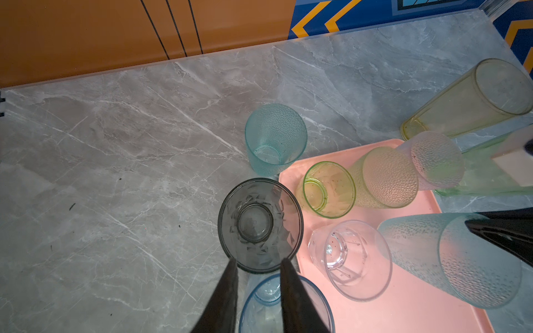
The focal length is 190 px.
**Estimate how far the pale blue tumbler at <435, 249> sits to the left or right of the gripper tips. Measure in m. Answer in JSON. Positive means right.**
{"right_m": 0.174}

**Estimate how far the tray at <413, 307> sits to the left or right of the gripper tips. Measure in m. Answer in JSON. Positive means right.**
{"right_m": 0.242}

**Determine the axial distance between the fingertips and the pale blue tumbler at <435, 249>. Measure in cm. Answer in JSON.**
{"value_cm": 6.7}

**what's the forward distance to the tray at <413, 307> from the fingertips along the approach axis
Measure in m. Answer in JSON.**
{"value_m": 0.105}

